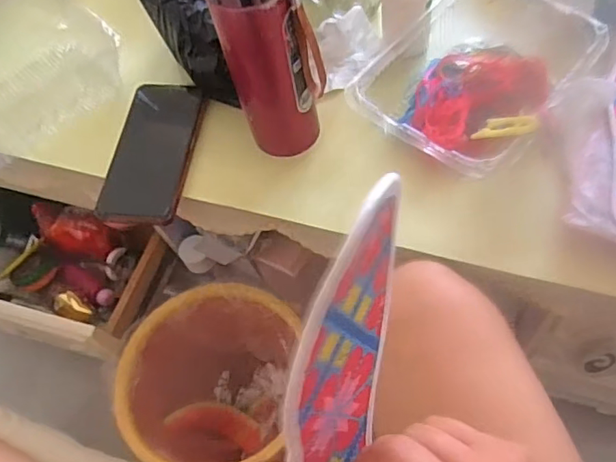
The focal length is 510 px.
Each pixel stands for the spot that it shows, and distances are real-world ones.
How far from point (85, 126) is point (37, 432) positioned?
36.1 centimetres

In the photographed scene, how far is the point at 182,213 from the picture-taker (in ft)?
1.868

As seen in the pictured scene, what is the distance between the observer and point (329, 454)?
24.6 centimetres

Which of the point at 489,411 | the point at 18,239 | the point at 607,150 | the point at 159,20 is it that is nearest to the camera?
the point at 489,411

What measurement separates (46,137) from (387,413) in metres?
0.461

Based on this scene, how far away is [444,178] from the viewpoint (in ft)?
1.644

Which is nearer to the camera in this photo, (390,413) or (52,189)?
(390,413)

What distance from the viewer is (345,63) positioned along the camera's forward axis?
58.9 centimetres

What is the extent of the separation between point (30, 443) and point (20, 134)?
1.106 ft

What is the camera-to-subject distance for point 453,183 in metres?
0.496

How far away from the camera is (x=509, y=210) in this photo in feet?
1.512

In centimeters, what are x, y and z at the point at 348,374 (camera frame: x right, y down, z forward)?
(2.0, 6.8, 23.7)

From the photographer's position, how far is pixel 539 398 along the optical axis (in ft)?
1.293

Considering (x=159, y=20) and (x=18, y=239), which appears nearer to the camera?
(x=159, y=20)

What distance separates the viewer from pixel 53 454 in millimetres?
584

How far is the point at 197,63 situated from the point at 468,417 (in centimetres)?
42.4

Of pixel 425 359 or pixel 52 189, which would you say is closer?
pixel 425 359

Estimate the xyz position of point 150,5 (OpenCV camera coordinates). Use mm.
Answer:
(-151, -221, 572)

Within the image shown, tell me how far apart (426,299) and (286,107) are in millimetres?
219

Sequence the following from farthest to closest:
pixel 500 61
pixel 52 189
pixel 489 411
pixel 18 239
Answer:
pixel 18 239 → pixel 52 189 → pixel 500 61 → pixel 489 411

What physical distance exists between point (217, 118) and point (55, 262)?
16.45 inches

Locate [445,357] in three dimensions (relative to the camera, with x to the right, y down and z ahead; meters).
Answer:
(0.116, 0.107, 0.412)

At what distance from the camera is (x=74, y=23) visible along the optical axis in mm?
661
